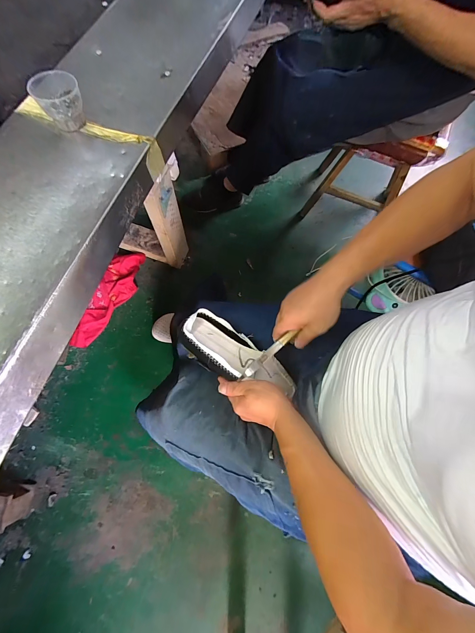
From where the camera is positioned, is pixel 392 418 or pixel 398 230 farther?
pixel 398 230

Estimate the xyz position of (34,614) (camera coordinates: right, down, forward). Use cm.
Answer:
(-59.1, 86.8, 77.2)

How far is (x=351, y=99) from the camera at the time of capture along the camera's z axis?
673 millimetres

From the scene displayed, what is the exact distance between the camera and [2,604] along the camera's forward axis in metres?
0.777

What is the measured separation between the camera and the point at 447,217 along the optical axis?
1.075 feet

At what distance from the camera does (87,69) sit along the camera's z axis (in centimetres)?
45.7

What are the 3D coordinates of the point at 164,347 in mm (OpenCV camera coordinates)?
(-275, 116, 1005)

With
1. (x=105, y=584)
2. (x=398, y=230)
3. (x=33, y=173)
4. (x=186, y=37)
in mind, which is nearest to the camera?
(x=398, y=230)

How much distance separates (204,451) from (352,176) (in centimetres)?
132.7

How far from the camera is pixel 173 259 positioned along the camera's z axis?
3.302ft

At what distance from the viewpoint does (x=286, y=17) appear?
168.8cm

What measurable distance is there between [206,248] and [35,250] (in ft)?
2.683

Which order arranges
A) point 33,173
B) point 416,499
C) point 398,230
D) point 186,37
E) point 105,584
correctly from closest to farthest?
1. point 416,499
2. point 398,230
3. point 33,173
4. point 186,37
5. point 105,584

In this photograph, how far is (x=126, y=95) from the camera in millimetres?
426

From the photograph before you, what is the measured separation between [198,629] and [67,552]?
0.452m

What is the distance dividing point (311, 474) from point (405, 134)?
913 mm

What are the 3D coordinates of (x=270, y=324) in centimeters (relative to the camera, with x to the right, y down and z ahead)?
(6.2, 1.4, 49.4)

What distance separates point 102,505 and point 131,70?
44.58 inches

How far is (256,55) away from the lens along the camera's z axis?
4.462ft

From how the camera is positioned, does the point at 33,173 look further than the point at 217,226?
No

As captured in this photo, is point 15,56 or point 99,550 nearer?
point 15,56

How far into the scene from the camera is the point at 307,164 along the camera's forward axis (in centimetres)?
125.7

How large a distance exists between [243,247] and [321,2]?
0.720 metres
